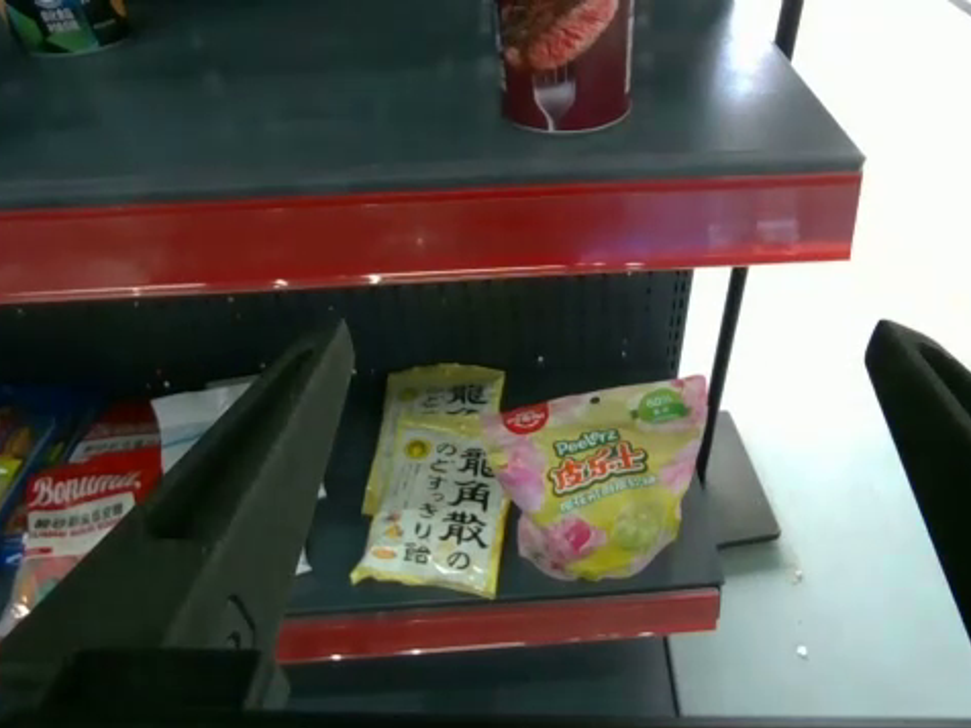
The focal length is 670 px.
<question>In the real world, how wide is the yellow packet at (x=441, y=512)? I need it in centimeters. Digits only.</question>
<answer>12</answer>
